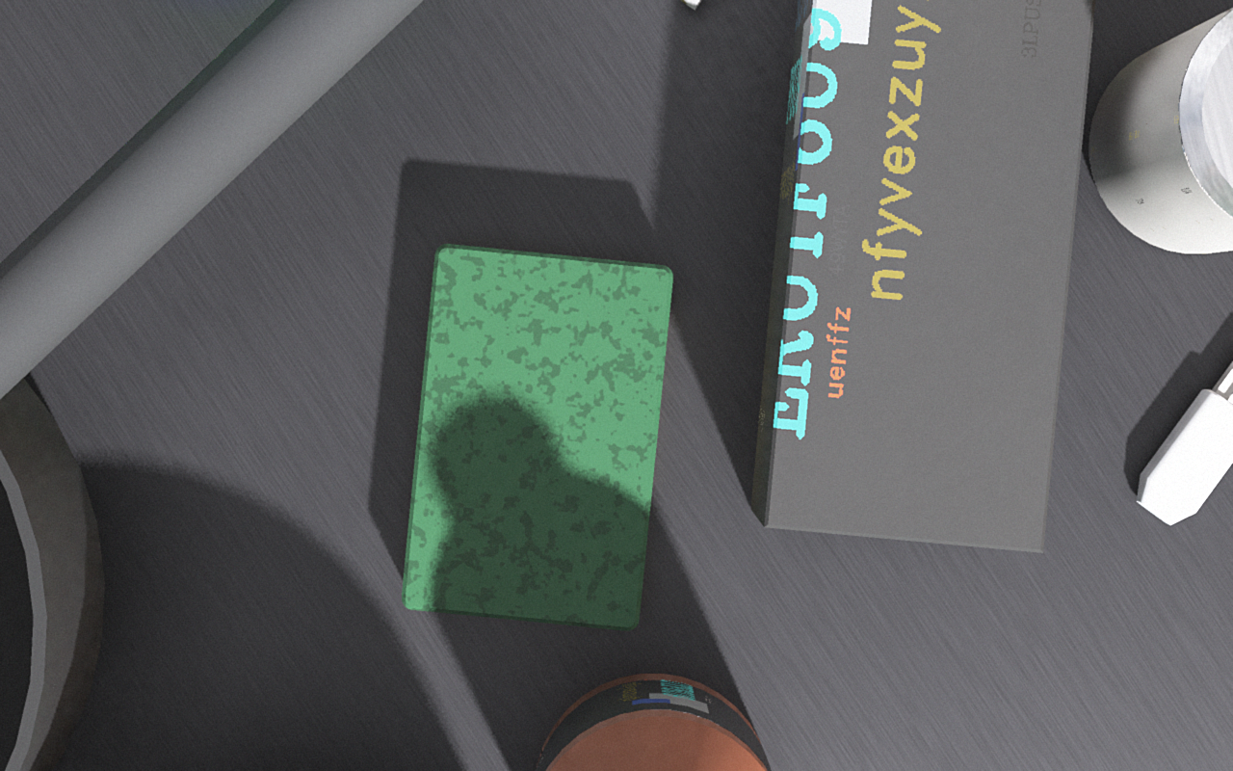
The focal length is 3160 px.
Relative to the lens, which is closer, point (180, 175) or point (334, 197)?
point (180, 175)

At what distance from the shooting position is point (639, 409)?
0.77 m

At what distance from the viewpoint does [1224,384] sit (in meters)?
0.78

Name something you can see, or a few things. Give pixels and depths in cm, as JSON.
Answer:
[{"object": "sponge", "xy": [537, 437], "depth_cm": 76.6}]

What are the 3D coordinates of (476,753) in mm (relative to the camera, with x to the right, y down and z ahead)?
(-35, 92, 793)

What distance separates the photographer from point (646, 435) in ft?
2.51

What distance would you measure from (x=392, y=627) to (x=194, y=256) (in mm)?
105

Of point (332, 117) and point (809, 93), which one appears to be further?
point (332, 117)

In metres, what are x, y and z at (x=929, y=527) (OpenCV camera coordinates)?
(0.071, 0.032, 0.719)

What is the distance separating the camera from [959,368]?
719mm

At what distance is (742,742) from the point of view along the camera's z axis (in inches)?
28.17

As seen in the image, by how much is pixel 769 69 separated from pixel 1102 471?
131 millimetres

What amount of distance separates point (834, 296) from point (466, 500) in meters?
0.11

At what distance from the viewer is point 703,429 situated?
0.79m

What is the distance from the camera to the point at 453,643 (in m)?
0.79

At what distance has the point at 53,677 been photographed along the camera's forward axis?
71.2 cm

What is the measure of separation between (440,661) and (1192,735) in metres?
0.19

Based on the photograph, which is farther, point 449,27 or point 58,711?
point 449,27
